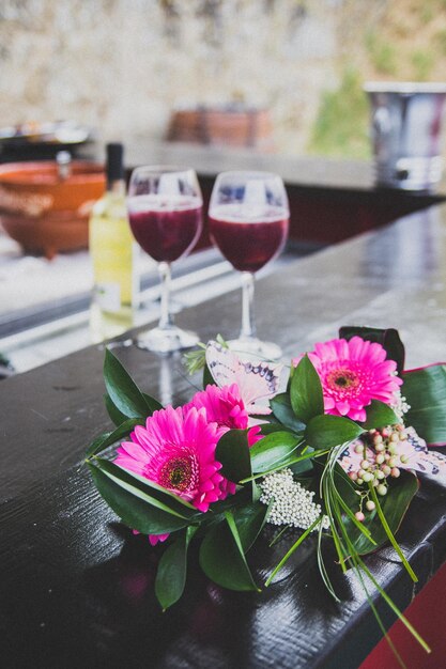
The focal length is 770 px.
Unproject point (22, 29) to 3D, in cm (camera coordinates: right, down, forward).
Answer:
(-120, -184, 464)

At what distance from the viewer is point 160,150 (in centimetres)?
308

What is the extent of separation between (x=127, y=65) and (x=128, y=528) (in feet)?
17.8

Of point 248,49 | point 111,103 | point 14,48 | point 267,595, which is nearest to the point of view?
point 267,595

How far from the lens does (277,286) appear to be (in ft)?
4.01

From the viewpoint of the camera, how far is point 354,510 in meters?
0.51

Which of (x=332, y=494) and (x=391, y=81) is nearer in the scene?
(x=332, y=494)

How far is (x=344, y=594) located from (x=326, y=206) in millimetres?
1837

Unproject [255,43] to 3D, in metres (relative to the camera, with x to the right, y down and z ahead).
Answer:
(0.28, -2.52, 6.67)

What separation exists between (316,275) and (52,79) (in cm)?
415

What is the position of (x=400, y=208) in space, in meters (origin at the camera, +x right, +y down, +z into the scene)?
(0.48, -0.34, 2.06)

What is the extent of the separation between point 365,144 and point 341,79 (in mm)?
813

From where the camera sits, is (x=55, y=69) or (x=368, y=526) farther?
(x=55, y=69)

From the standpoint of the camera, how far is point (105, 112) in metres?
5.43

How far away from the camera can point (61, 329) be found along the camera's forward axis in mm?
1177

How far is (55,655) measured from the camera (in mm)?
409

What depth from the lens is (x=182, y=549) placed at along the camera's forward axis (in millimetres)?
465

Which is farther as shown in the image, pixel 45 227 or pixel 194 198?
pixel 45 227

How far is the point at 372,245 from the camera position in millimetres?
1498

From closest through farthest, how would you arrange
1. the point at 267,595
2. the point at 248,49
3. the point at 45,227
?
the point at 267,595 → the point at 45,227 → the point at 248,49

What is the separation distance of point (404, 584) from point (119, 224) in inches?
31.4

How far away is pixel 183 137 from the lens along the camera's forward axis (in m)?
5.81

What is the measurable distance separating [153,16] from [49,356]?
5136 millimetres
